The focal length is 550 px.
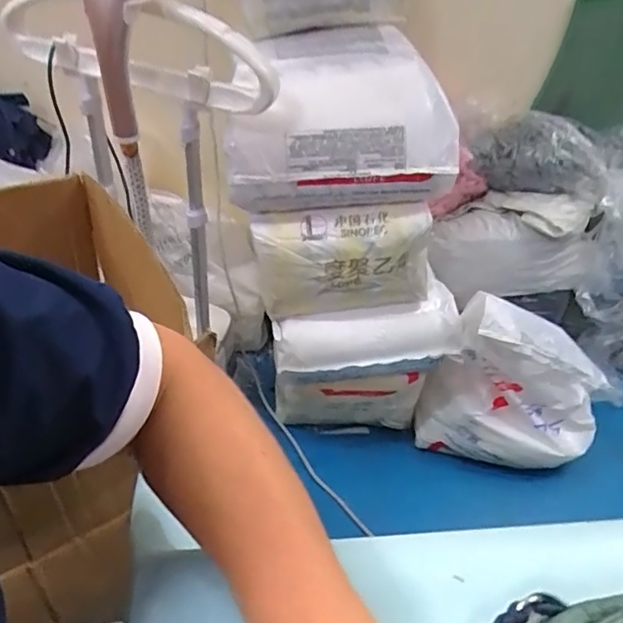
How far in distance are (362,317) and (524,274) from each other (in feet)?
1.296

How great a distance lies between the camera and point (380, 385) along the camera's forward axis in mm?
1204

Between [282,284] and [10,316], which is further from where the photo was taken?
[282,284]

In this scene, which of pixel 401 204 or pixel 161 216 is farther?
pixel 161 216

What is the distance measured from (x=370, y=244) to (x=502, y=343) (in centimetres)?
34.6

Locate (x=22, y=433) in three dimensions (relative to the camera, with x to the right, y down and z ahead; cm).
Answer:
(-12.7, 5.4, 24.4)

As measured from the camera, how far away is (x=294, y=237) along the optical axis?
942 mm

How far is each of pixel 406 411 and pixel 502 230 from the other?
0.454m

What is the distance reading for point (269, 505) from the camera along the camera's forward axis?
28.0 centimetres

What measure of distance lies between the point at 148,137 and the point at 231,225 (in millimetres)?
315

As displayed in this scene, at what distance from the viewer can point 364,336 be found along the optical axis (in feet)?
3.552

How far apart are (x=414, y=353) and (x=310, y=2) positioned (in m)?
0.668

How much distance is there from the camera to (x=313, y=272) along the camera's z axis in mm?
969

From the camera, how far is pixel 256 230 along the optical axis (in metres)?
0.929

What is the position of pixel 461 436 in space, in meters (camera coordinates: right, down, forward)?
(0.328, 0.273, 1.212)

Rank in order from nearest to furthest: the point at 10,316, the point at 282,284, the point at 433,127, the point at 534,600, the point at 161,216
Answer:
1. the point at 10,316
2. the point at 534,600
3. the point at 433,127
4. the point at 282,284
5. the point at 161,216

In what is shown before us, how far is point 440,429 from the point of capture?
1269 mm

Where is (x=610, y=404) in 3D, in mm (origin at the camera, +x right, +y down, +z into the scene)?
(763, 236, 1417)

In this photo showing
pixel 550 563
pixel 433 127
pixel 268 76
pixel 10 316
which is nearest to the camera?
pixel 10 316

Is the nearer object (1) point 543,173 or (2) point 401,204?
(2) point 401,204

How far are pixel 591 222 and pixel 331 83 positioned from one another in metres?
0.724

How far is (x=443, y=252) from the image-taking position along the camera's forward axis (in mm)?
1210

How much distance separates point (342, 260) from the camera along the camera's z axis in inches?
37.76
